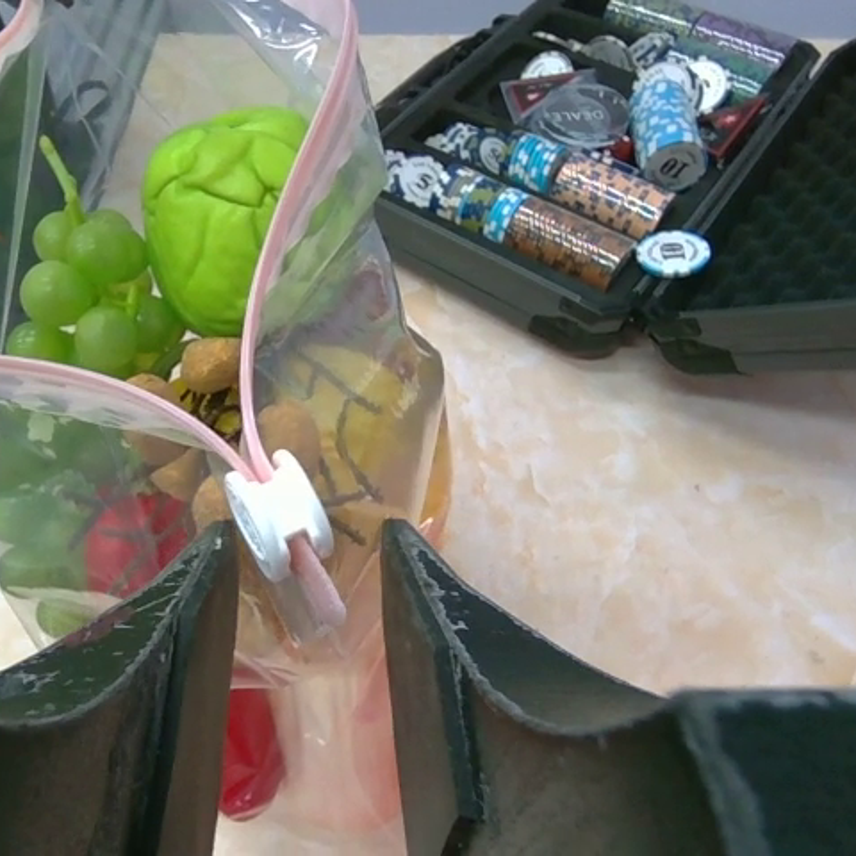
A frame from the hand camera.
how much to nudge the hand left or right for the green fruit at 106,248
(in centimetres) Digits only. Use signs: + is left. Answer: 6.3
